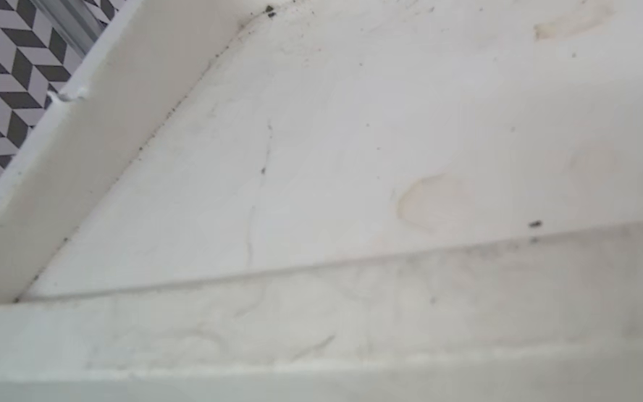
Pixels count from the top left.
The distance of the drawer seen at x=65, y=162 from the point at x=29, y=77 is about 548 mm.
For the drawer seen at x=65, y=162 versus the point at x=243, y=269, closer to the camera is the point at x=243, y=269.
The point at x=218, y=389 has a depth from the camera of 87 mm.
The distance separating the point at x=569, y=142 and the point at x=548, y=24 is roughly 42 mm.
